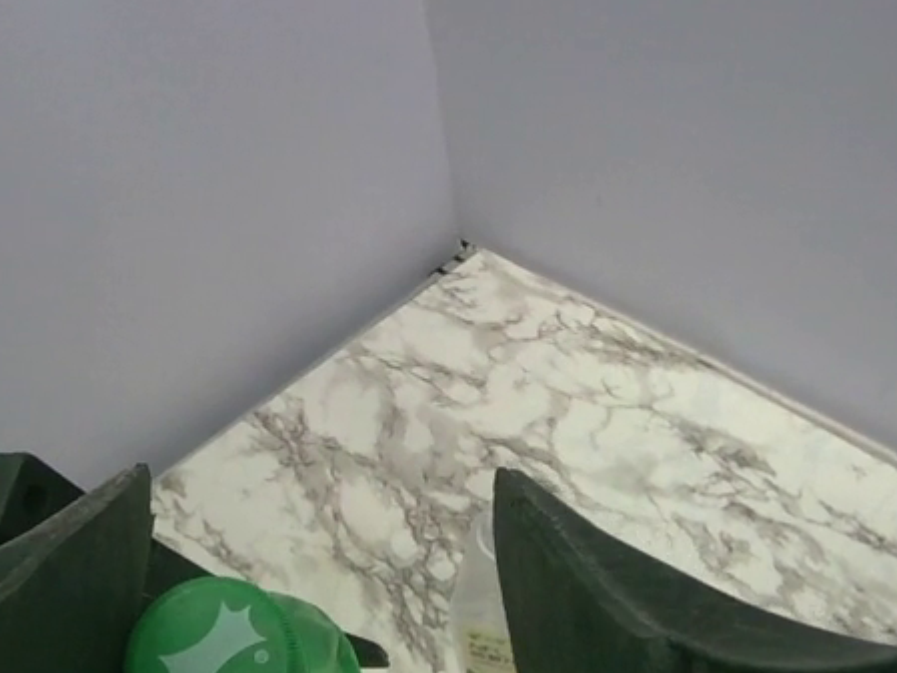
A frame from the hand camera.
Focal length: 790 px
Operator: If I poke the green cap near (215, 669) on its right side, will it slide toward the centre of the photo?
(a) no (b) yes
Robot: a
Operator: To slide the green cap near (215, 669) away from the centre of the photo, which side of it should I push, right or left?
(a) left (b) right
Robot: b
